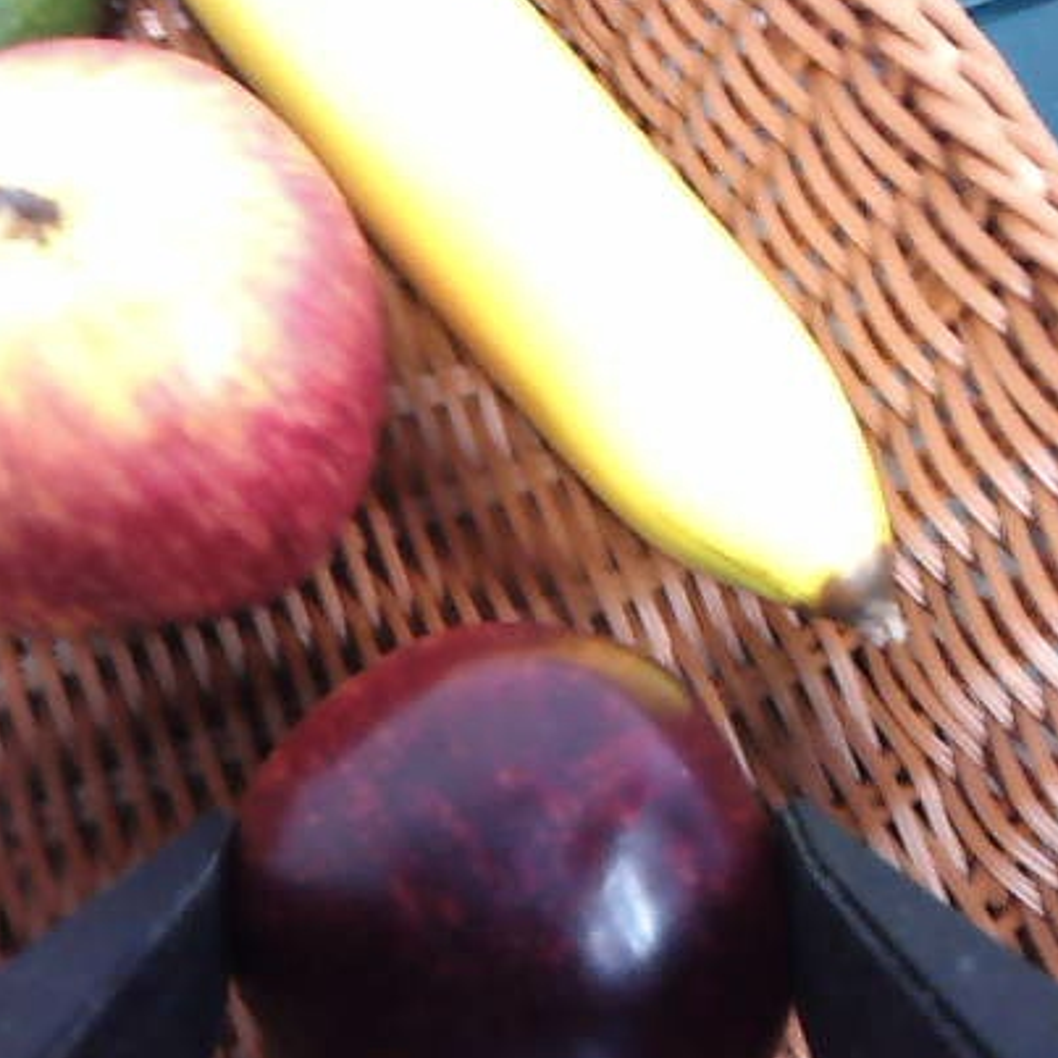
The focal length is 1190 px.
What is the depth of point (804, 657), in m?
0.179
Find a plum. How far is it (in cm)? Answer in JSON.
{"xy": [507, 899], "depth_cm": 9.8}
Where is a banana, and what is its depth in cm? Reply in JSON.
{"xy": [547, 240], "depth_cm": 15.7}
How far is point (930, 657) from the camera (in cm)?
16.8
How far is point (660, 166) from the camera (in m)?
0.166
